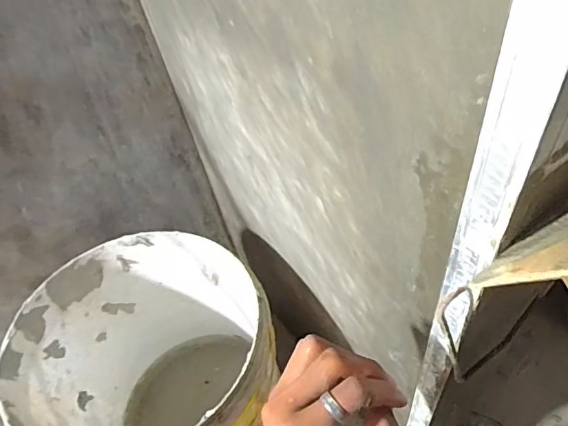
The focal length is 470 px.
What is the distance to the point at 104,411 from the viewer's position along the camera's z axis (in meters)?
0.754

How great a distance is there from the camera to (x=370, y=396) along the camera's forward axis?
0.949ft

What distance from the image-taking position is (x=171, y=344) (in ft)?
2.769

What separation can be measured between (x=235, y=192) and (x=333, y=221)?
271 mm

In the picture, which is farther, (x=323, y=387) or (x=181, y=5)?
(x=181, y=5)

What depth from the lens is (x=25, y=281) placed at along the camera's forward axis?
690 mm

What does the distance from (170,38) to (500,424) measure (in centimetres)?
78.4

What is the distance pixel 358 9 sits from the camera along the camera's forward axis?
0.828ft

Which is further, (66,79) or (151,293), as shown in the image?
(151,293)

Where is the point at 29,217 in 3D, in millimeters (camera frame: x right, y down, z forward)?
(-310, 10, 653)

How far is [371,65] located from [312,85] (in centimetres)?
7.8

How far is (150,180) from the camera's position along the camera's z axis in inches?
28.42

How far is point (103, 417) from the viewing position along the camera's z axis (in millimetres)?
747

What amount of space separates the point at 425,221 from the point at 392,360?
263 mm

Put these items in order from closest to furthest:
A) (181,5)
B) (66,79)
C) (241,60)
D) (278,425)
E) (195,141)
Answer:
(278,425) → (241,60) → (181,5) → (66,79) → (195,141)

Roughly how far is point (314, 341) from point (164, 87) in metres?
0.452

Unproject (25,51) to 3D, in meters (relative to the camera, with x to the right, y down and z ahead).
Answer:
(-0.256, -0.161, 0.547)

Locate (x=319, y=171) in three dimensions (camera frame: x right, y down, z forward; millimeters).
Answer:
(33, -35, 409)

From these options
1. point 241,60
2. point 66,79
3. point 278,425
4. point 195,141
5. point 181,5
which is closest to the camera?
point 278,425

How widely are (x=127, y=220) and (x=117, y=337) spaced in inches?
7.29

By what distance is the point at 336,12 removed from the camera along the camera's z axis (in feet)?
0.891

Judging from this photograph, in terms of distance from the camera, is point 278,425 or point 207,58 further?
point 207,58

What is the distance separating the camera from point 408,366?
47.3 cm
